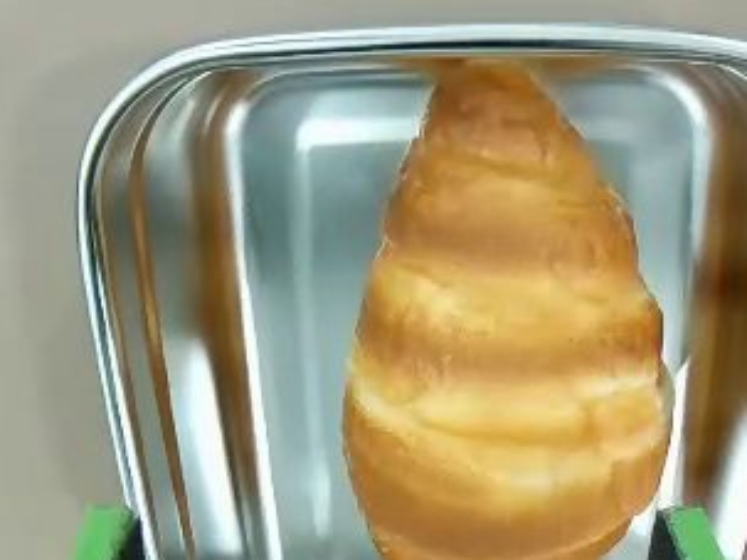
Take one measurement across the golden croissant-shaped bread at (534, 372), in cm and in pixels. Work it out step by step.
Real span: about 6.1 cm
Edges: (348, 372), (664, 372)
Span in the image = 664 - 348 = 316 px
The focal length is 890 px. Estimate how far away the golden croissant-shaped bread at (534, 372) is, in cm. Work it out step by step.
Distance from the camera = focal length * real span / span in the image = 890 * 6.1 / 316 = 17.2 cm
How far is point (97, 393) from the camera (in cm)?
22.0
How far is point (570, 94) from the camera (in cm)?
17.7
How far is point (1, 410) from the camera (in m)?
0.225
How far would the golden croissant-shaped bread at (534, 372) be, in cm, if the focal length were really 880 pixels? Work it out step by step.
Distance from the camera = focal length * real span / span in the image = 880 * 6.1 / 316 = 17.0 cm
